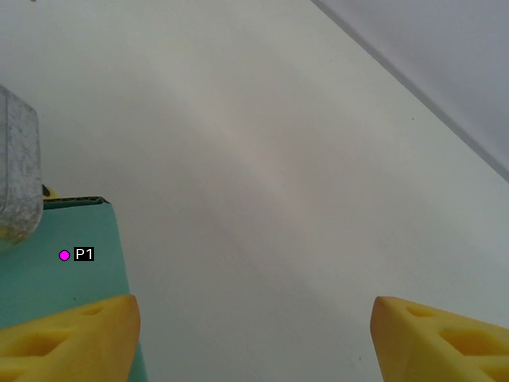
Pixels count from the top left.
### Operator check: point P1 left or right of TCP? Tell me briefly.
Left, I think.

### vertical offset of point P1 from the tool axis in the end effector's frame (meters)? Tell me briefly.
Shift 0.010 m up to line up.

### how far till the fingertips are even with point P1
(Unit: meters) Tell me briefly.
That'd be 0.012 m.

